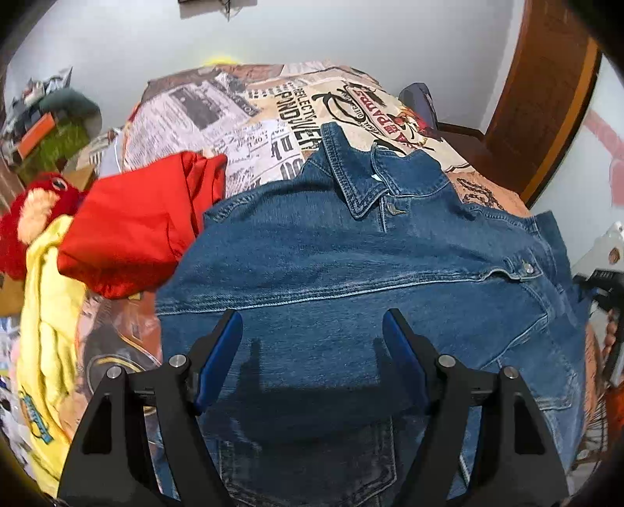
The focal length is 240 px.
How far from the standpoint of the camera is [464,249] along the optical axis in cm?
23.7

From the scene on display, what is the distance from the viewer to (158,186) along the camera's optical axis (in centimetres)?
24.8

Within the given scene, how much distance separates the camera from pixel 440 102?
1374 mm

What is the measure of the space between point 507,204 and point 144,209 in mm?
541

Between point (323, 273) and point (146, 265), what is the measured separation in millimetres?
193

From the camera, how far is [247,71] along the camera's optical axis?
0.520 m

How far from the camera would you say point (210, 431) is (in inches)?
4.57

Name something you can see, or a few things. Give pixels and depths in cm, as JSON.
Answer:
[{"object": "bed", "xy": [249, 113], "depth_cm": 46.3}, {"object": "denim jacket", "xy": [351, 281], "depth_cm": 19.7}]

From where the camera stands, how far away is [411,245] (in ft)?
0.751

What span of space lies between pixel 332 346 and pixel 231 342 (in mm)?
82

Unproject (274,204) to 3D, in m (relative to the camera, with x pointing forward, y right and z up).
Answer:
(0.245, -0.040, 0.051)

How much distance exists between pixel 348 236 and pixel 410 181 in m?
0.128

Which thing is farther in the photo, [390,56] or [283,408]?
[390,56]

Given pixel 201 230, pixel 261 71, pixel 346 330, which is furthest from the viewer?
pixel 261 71

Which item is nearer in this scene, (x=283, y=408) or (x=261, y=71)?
(x=283, y=408)

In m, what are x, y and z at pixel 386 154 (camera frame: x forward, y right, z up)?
(0.292, 0.098, 0.132)

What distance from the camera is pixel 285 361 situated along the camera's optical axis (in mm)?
147

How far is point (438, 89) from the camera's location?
128.3 cm
